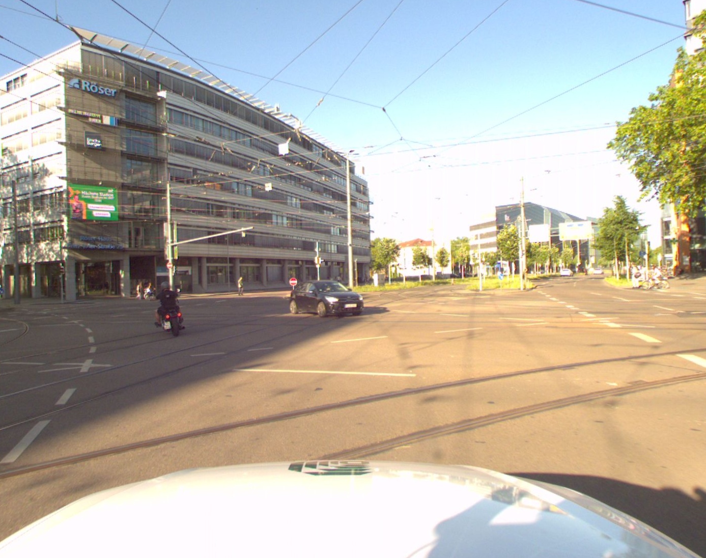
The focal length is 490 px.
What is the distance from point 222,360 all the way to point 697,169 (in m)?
44.0

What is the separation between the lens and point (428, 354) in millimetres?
9311

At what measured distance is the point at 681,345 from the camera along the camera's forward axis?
380 inches

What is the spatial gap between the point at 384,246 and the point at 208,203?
848 inches

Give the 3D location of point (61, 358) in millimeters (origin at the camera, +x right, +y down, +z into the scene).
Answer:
(-6206, 1659, 10092)

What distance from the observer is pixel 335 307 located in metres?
19.0

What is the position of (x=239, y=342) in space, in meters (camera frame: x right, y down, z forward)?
(-2.82, 1.54, 11.94)

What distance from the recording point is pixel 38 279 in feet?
159

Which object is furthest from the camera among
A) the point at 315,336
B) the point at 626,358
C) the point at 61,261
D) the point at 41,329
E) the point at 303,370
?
the point at 61,261

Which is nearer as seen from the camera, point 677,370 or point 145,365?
point 677,370

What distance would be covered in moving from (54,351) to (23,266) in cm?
5142

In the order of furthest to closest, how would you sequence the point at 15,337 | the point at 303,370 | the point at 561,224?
the point at 561,224, the point at 15,337, the point at 303,370

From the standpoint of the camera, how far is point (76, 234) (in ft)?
150

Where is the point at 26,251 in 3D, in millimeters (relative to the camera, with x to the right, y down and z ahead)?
(-33860, -2807, 48721)

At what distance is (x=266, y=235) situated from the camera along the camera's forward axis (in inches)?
2652

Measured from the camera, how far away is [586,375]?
7.20 metres

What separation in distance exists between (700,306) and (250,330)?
16403 mm

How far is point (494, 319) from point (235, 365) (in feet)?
32.2

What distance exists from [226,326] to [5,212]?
161 feet

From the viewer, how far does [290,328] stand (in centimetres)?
1492

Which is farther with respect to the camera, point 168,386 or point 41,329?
point 41,329

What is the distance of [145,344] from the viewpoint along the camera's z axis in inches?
475
